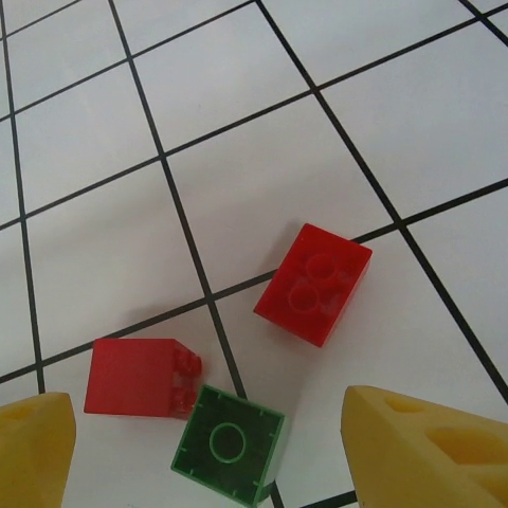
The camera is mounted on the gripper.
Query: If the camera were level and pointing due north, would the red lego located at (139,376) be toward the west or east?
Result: west
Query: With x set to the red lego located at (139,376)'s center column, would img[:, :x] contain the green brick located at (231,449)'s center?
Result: no
